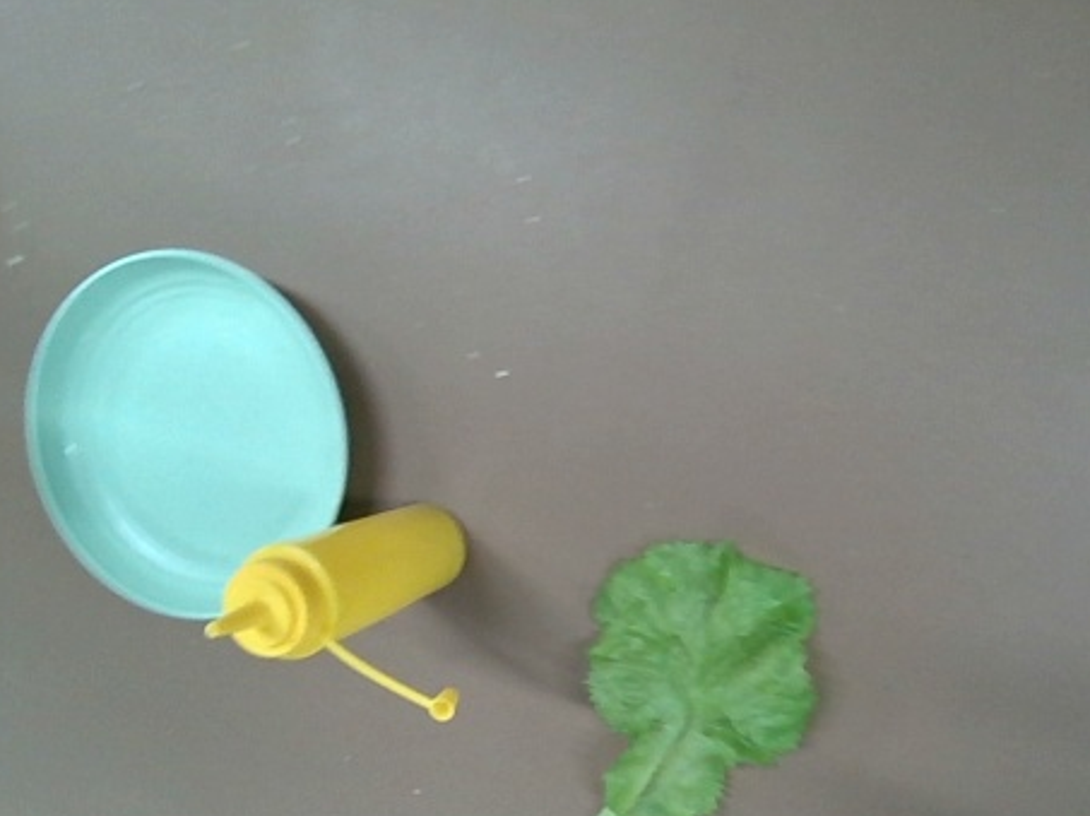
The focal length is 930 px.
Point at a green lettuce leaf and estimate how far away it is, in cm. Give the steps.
Pixel: (703, 680)
Endpoints: (588, 686), (814, 686)
Size in the image = 814 − 588 = 226 px
Physical size ≈ 11.2 cm
Distance = focal length × physical size / size in the image = 930 × 11.2 / 226 = 46.1 cm
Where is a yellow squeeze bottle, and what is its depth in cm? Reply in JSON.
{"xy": [335, 578], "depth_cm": 37.6}
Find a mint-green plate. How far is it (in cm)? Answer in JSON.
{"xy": [181, 432], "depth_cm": 52.4}
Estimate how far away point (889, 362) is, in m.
0.430
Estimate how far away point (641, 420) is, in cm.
46.3
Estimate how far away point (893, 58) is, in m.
0.407
